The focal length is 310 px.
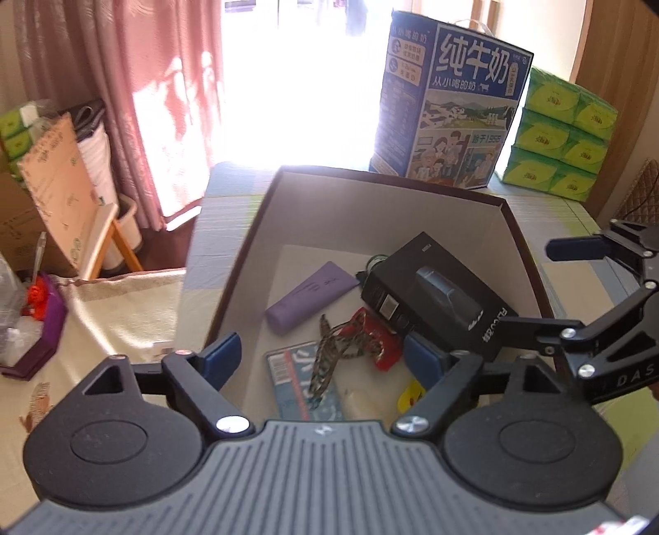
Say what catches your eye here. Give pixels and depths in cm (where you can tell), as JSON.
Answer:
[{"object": "blue-white pack", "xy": [297, 382], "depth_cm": 23.3}, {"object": "red packet", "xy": [385, 350], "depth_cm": 26.0}, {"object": "blue milk carton", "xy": [449, 106], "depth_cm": 34.4}, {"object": "leopard-print hair band", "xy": [333, 350]}, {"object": "open brown-rimmed box", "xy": [503, 208], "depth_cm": 28.5}, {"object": "purple tube", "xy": [310, 296], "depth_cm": 30.2}]

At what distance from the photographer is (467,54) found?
288mm

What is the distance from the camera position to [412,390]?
0.22 m

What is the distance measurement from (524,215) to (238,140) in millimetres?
1228

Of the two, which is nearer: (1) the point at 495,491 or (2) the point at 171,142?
(1) the point at 495,491

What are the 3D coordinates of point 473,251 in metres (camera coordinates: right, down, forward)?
(0.182, -0.013, 0.341)

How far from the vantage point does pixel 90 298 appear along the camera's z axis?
1.972ft

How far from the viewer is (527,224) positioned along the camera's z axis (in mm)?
448

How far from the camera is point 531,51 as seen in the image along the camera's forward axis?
504mm

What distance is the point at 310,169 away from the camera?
0.29 metres

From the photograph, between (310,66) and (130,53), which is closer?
(130,53)

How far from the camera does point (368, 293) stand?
26.6 centimetres

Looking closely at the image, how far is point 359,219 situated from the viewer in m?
0.33

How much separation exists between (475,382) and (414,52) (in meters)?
0.36

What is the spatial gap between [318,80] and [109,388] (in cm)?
158.5

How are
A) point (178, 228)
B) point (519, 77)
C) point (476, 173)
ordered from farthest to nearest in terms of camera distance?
1. point (178, 228)
2. point (476, 173)
3. point (519, 77)

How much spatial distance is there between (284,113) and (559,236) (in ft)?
4.35

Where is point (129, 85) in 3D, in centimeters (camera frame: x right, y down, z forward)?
(-79.5, -72.2, 91.3)
